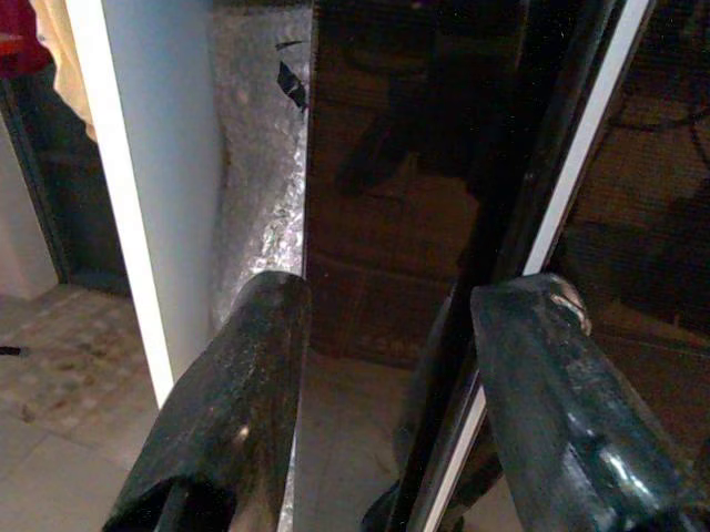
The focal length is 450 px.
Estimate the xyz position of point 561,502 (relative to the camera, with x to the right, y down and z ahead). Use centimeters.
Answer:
(2.7, 3.2, 6.1)

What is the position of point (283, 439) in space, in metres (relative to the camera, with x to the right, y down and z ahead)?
(-0.012, 0.029, 0.075)

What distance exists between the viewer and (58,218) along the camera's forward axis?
97.1cm

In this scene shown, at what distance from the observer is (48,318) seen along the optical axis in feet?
3.231

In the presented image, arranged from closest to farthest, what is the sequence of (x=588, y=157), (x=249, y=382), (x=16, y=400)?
(x=249, y=382)
(x=588, y=157)
(x=16, y=400)

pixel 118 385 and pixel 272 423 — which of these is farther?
pixel 118 385

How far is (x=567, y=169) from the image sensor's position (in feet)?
0.306

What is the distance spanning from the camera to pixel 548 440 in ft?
0.209

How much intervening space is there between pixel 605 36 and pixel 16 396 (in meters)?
1.163

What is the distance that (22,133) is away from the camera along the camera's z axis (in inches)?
36.01

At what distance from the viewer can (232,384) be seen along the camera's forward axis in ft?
0.207

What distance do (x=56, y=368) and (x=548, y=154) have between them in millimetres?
1107

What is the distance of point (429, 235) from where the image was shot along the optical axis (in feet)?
0.377

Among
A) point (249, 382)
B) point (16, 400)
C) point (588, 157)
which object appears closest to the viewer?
point (249, 382)

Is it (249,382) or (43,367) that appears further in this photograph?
(43,367)

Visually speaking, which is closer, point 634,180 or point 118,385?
point 634,180

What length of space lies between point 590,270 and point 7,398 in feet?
3.775

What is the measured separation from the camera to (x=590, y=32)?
0.272ft

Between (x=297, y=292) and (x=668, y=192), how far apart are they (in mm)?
80

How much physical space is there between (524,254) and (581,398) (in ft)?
0.165

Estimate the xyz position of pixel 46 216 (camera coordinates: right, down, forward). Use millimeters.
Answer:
(-667, -103, 958)

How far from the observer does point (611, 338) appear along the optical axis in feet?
0.376
